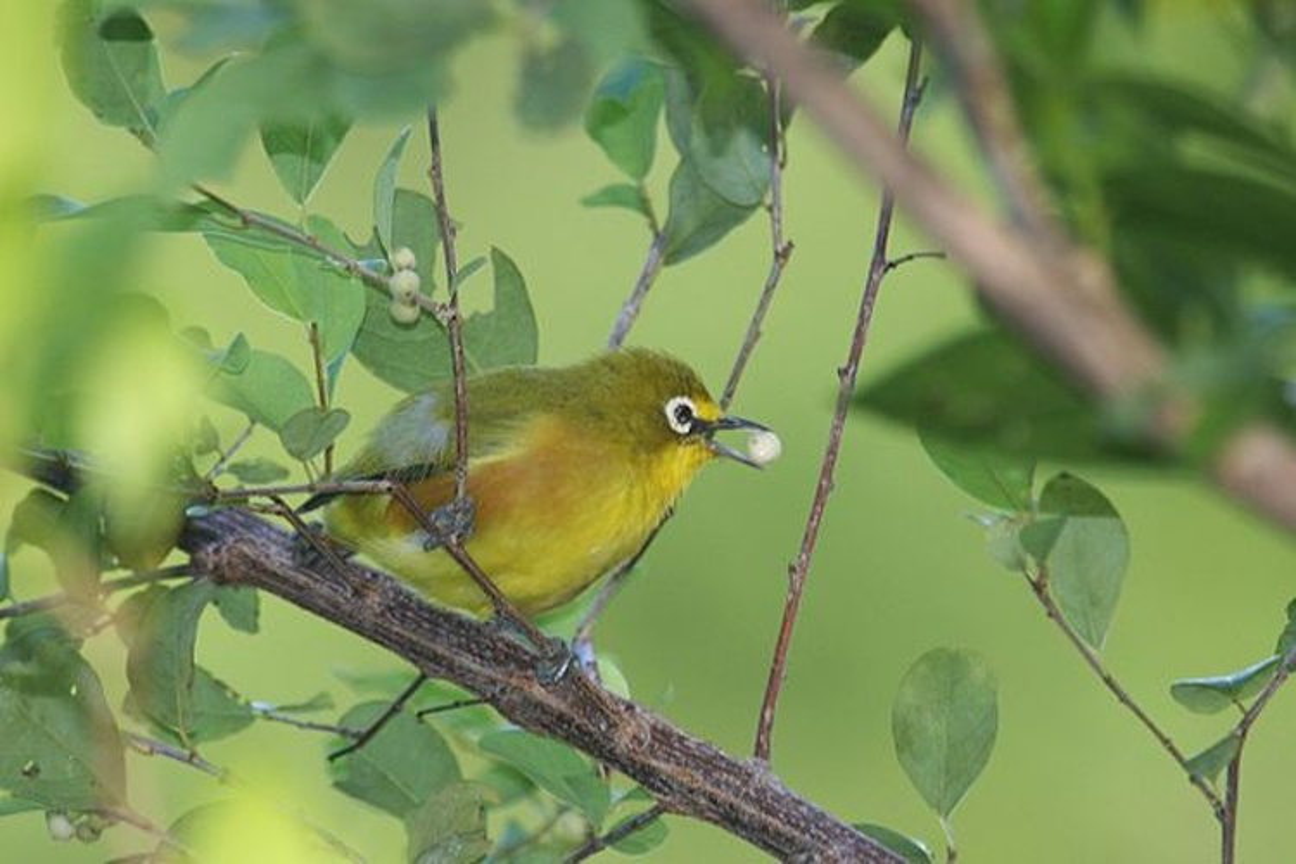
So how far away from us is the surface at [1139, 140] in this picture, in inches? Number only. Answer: 12.7
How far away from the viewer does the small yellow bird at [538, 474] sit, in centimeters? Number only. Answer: 75.1
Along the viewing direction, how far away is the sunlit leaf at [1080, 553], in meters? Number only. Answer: 0.544
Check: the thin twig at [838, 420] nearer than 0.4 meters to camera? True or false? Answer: false
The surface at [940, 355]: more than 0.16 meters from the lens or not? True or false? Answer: true
